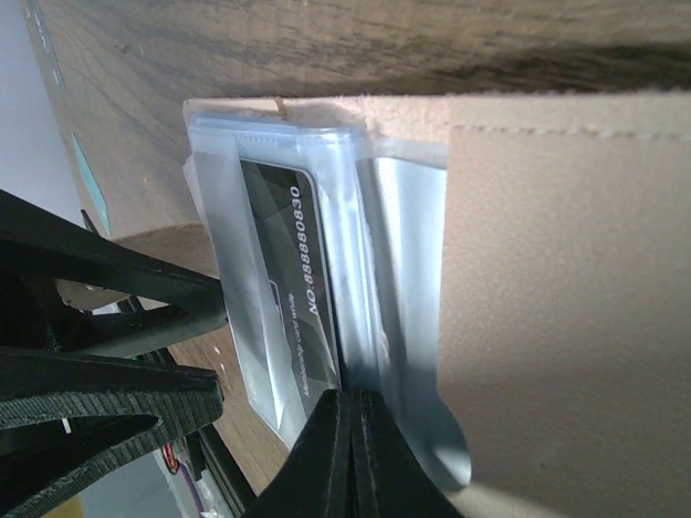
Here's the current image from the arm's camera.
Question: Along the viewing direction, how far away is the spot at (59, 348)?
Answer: 14.1 centimeters

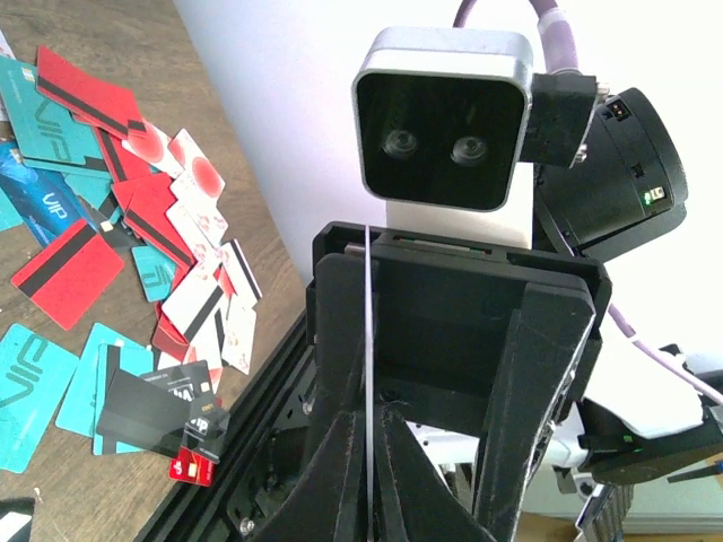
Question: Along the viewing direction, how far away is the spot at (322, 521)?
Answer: 5.3 centimeters

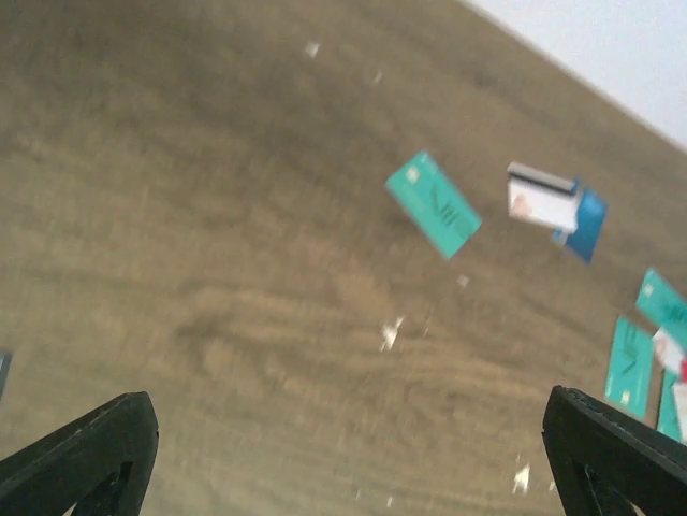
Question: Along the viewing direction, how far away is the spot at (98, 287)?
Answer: 25.7 centimeters

